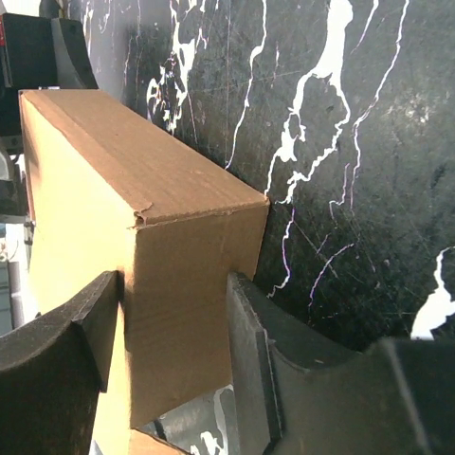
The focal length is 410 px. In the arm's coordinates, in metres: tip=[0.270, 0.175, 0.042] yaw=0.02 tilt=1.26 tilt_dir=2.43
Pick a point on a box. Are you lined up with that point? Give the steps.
Box: at (144, 212)
Where the gripper would land if lowered vertically: (246, 270)
Error right in the image ≈ 0.017 m (measured in the arm's xy plane; from this camera angle, the point appears left of the landing spot)
Error up in the image ≈ 0.028 m
Image right, in the arm's axes = (cos(yaw), sin(yaw)) = (cos(0.02), sin(0.02)) = (1.000, 0.020)
Image up, in the arm's axes = (-sin(yaw), cos(yaw)) = (-0.020, 1.000)
Move = error right · image right + error up · image up = 0.017 · (1.000, 0.020) + 0.028 · (-0.020, 1.000) = (0.016, 0.028) m
New position = tip + move = (0.270, 0.175) + (0.016, 0.028) = (0.286, 0.203) m
Distance to move = √(0.016² + 0.028²) = 0.032 m
Lined up (within 0.02 m)? 0.032 ≥ 0.02, so no
